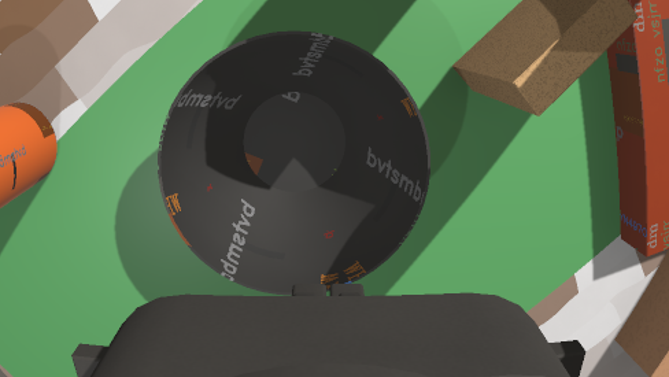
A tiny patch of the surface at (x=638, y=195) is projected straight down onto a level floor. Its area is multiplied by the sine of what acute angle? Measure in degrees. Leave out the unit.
0
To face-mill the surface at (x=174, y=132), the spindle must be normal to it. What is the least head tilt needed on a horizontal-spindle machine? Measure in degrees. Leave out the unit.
18
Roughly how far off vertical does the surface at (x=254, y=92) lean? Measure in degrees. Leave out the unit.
34
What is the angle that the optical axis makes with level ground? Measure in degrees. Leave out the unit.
72
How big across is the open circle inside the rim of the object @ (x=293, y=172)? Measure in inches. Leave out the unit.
6
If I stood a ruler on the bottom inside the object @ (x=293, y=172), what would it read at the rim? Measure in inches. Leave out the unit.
3
